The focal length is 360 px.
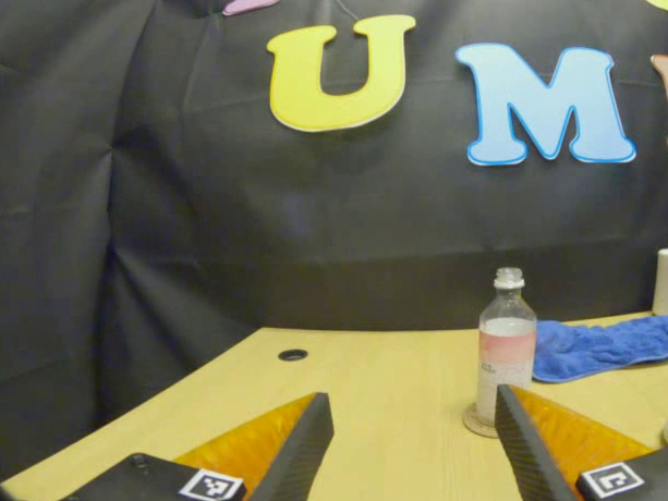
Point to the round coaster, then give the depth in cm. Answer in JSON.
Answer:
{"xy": [476, 423], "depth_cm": 34.2}

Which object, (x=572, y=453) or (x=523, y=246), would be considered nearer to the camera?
(x=572, y=453)

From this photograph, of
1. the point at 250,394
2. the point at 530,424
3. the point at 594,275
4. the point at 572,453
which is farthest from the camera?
the point at 594,275

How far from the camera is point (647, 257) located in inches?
21.30

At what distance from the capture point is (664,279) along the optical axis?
480 millimetres

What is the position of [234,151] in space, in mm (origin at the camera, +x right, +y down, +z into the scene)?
(-235, -251, 752)

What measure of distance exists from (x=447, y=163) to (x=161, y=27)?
1.022 m

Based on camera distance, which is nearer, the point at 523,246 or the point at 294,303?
the point at 523,246

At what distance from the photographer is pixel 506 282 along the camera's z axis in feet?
1.100

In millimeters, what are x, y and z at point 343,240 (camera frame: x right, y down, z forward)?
(19, -24, 715)

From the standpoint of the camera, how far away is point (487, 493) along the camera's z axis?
0.219 metres

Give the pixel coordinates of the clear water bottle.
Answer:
[506,335]

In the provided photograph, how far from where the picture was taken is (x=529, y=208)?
0.610 meters

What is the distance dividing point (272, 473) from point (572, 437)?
0.094 m

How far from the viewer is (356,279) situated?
720mm

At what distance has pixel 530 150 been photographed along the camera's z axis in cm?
59.6

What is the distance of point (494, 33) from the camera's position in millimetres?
578

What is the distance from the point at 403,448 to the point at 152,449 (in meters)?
0.307

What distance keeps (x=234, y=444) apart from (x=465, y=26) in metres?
0.873
